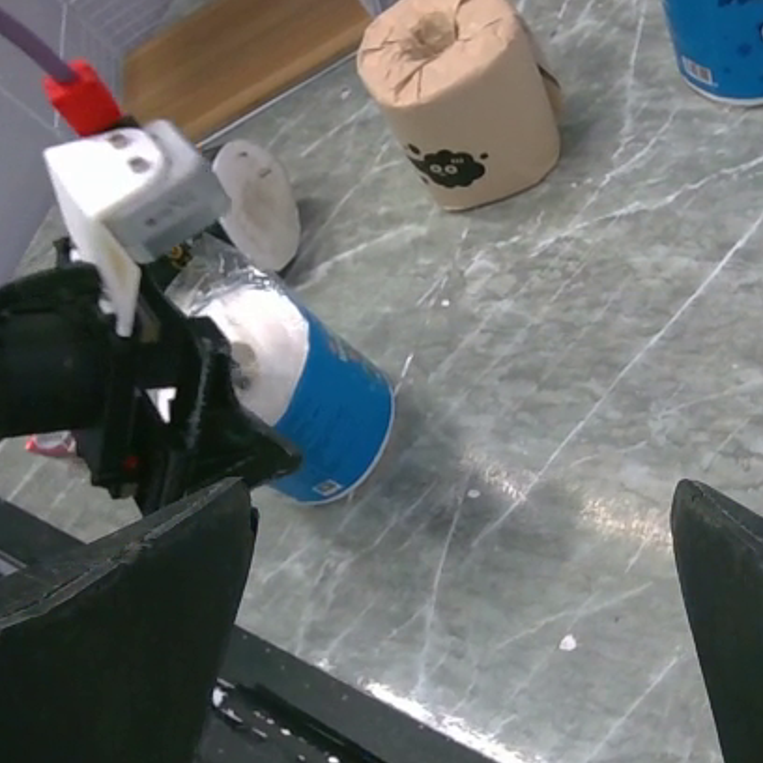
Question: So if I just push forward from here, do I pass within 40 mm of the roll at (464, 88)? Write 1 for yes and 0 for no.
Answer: 0

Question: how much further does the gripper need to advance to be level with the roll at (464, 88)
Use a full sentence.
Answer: Depth-wise, along the approach, the roll at (464, 88) lies in front of the fingers by 34.6 cm.

